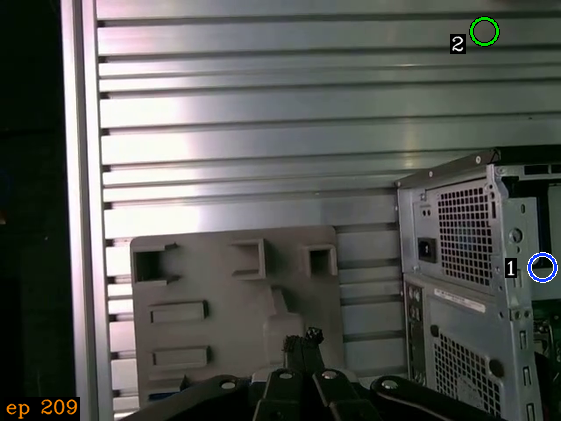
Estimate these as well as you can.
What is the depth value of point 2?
0.395 meters

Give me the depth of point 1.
0.219 meters

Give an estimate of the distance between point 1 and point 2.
0.309 meters

